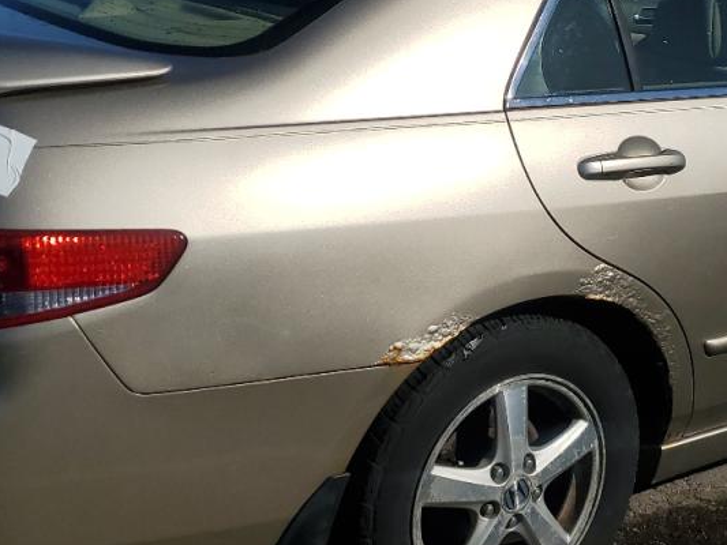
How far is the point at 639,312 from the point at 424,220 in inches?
23.2

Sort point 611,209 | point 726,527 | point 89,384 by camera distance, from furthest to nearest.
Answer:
point 726,527
point 611,209
point 89,384

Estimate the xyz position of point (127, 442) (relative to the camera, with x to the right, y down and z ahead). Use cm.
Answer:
(-39, 28, 251)

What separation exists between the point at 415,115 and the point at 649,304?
0.68m

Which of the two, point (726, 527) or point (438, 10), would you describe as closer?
point (438, 10)

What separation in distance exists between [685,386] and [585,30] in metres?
0.81

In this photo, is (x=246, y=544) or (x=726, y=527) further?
(x=726, y=527)

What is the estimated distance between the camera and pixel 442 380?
2.73m

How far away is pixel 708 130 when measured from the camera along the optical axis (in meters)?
3.08

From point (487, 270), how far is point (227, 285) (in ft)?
1.70

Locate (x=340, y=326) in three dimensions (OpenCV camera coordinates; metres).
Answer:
(-0.04, 0.10, 2.61)

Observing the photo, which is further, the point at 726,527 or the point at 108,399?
the point at 726,527

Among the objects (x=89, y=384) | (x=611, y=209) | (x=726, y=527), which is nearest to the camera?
(x=89, y=384)

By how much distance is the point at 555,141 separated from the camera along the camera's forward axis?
2.87 meters

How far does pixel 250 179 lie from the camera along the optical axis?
8.36 ft

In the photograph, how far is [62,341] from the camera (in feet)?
7.95

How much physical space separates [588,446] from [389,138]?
823mm

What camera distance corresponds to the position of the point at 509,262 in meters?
2.77

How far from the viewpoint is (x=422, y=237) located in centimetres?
267

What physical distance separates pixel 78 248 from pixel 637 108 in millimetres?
1223

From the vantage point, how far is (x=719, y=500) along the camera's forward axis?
3.82m

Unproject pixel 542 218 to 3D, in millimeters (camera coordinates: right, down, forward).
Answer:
(346, -104, 2810)

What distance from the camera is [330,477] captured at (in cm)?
272
